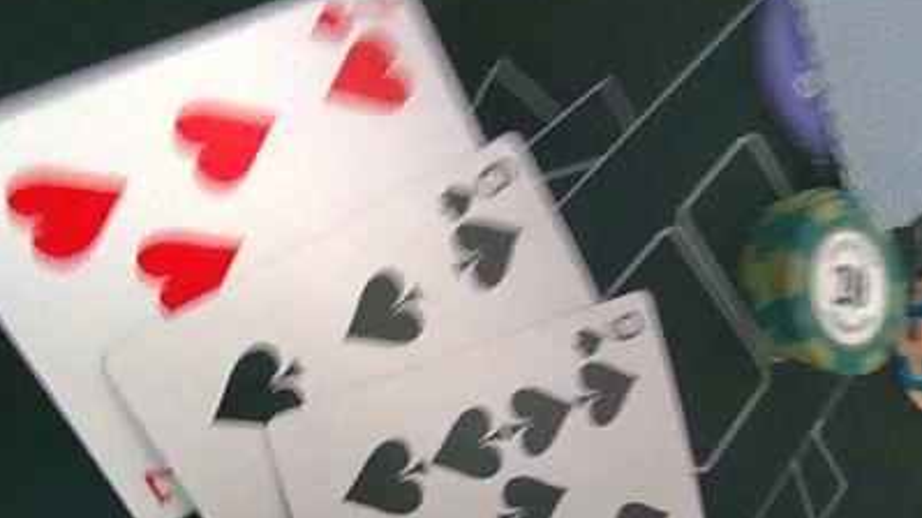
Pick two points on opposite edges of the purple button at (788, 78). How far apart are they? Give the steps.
Actual span ≈ 3.9 cm
Opposite edges: (763, 0), (814, 158)
Span in pixels = √((814 - 763)² + (158 - 0)²) = 166 px
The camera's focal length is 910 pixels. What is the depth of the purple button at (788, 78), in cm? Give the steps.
Distance from the camera = focal length × actual span / span in pixels = 910 × 3.9 / 166 = 21.4 cm
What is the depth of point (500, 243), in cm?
17.0
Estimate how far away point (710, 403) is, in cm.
20.1
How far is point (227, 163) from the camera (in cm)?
14.1
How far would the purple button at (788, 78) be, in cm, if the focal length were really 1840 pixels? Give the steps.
Distance from the camera = focal length × actual span / span in pixels = 1840 × 3.9 / 166 = 43.2 cm
